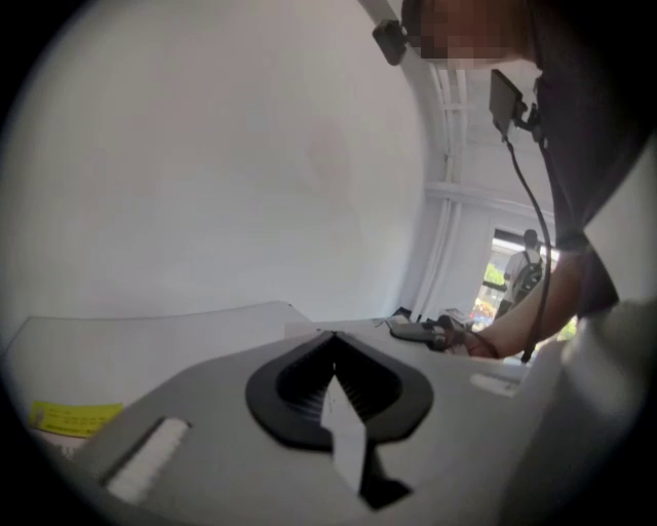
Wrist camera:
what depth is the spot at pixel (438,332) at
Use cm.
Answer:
Approximately 22.3cm
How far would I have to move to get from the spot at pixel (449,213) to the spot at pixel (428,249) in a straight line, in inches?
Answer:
Approximately 19.5in
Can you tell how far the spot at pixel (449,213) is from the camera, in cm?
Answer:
Approximately 150.9cm
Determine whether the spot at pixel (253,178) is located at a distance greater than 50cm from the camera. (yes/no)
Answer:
No
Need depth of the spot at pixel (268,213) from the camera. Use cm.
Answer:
Approximately 39.7cm
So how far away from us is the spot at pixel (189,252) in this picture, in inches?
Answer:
Approximately 10.8in
